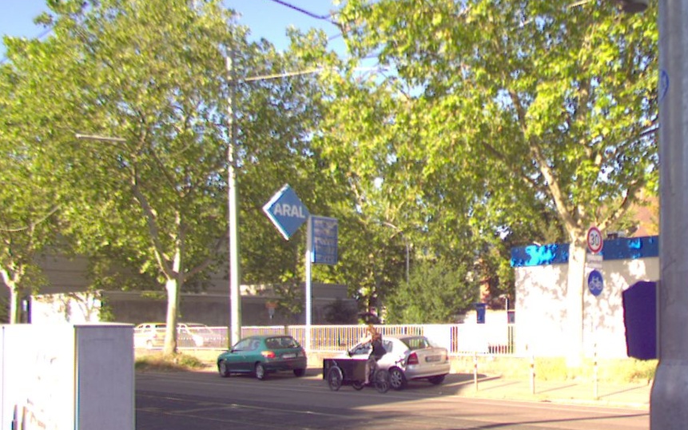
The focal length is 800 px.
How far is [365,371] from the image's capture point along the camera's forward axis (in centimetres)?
2003

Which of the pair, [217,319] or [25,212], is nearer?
[25,212]

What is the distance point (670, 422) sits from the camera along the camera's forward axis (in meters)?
11.9

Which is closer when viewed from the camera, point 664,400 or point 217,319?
point 664,400

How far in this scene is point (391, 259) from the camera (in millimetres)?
62982

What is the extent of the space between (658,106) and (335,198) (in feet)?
104

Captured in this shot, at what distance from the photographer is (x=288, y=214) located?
3167 centimetres

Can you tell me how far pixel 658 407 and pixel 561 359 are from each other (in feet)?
20.7

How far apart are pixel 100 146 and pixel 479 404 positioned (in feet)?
65.2

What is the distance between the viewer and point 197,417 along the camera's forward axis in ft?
43.3

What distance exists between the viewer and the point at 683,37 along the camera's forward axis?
1.89 m

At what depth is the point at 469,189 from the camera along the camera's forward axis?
2261cm

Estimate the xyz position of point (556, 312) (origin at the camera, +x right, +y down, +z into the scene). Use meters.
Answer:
(7.37, 3.22, 26.82)

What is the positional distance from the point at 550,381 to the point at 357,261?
4115cm

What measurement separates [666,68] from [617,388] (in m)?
17.9

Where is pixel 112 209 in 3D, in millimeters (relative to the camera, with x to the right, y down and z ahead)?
(-9553, -67, 35827)

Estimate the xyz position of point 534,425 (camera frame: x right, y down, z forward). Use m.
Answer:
(2.72, 2.92, 10.97)

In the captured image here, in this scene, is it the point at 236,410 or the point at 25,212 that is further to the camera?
the point at 25,212

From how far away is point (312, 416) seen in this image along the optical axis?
42.1ft

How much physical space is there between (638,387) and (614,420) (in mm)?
6729

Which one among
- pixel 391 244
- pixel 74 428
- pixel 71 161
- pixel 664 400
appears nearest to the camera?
pixel 74 428

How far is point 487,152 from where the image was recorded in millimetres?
22732

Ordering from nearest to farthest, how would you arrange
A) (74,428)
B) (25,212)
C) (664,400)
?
(74,428)
(664,400)
(25,212)
